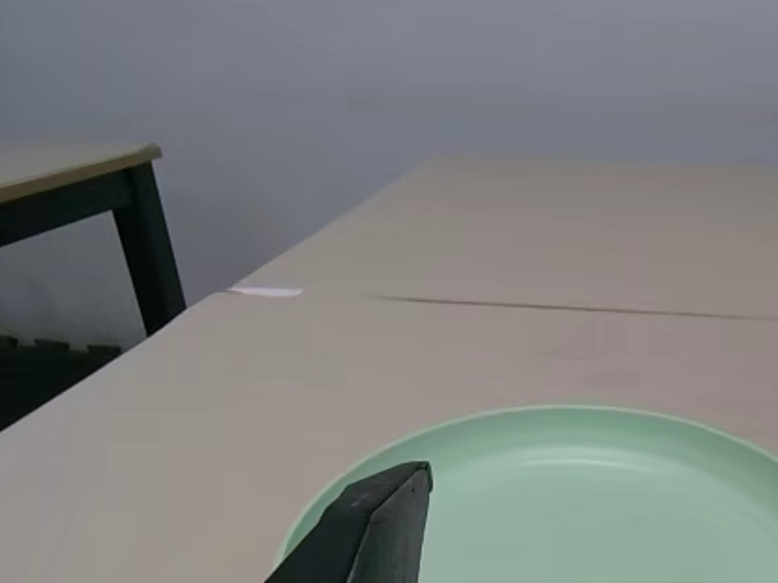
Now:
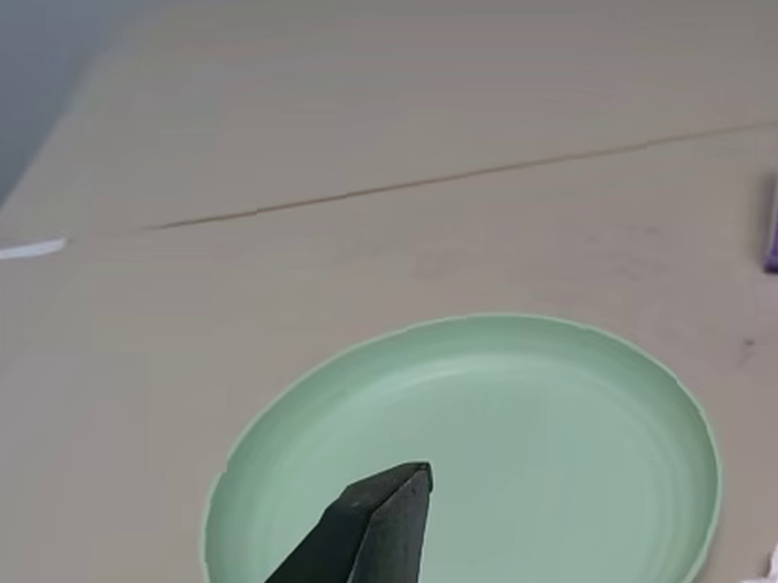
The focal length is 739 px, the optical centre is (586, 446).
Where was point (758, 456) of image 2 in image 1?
out of view
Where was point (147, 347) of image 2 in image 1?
[328, 380]
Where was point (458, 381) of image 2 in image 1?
[603, 473]
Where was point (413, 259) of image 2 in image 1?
[595, 367]
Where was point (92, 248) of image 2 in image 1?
[321, 301]
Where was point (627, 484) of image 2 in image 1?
out of view
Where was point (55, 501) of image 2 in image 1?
[188, 478]
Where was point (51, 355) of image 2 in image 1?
[248, 367]
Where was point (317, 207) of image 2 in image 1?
[522, 310]
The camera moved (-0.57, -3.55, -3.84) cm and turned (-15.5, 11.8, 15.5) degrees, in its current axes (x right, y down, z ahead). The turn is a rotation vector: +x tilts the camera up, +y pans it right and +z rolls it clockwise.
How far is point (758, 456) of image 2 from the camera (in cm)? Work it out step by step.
Same point in image 1: out of view, so can't triangulate
Depth by eye ≈ 30.5 cm
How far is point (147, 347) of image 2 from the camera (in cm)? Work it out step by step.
Same point in image 1: (328, 380)
Lens distortion: small
Corrected for the turn = (328, 380) rotated by (15.5, -11.8, -15.5) degrees = (83, 260)
Parallax in y = 260 - 347 = -87 px
Pixels from centre = 260 - 446 = -186 px
Depth = (focal length × move down - pixels from centre × move ahead) / parallax = (739 × (-3.55) - (-186) × (-3.84)) / (-87) = (-2623.45 - 714.24) / (-87) = -3337.69 / (-87) = 38.4 cm
